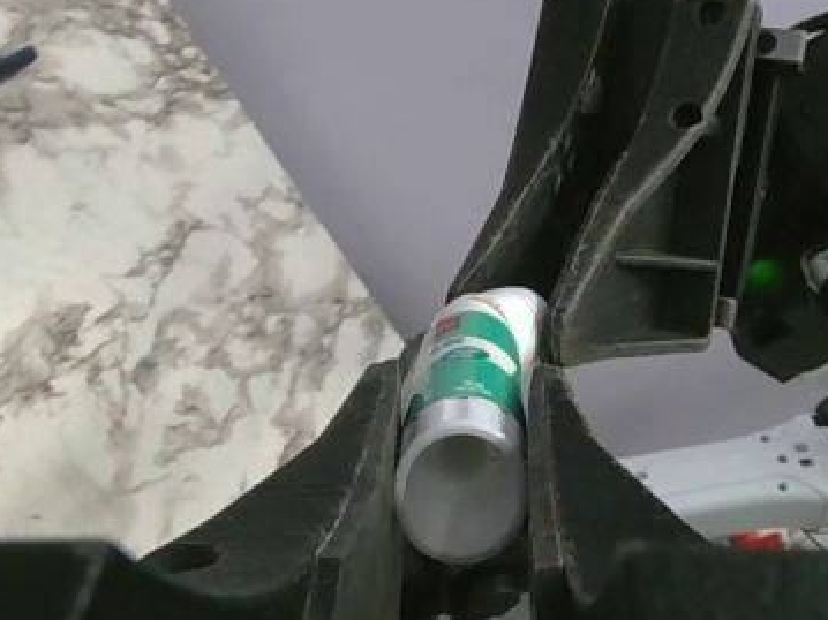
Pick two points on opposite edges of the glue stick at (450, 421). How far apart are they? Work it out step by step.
Physical size ~ 1.6 cm
Edges: (404, 417), (525, 429)
Size in pixels = sqrt((525 - 404)**2 + (429 - 417)**2) = 122 px
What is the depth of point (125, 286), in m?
0.55
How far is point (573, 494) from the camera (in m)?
0.09
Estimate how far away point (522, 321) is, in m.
0.18
